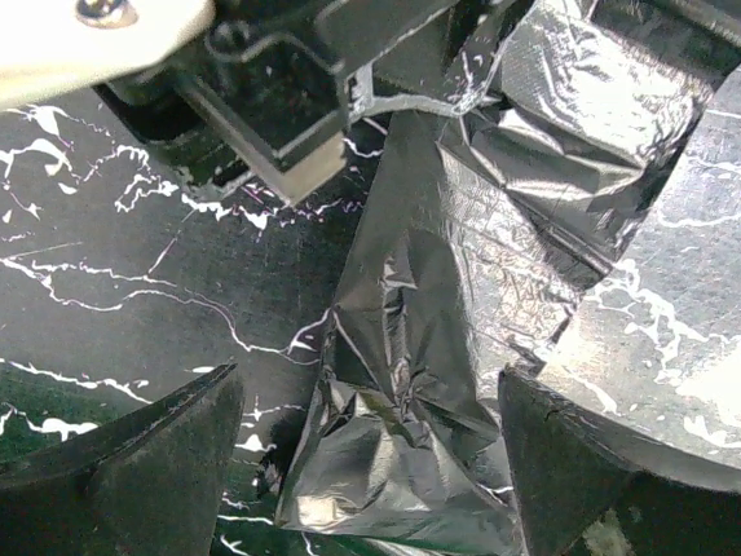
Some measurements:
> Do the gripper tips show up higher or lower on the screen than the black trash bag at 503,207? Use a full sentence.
In the shot, the gripper tips appear lower than the black trash bag at 503,207.
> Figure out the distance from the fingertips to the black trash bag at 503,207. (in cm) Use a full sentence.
The black trash bag at 503,207 sits 8.2 cm from the gripper's fingertips.
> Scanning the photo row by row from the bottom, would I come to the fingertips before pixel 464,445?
No.
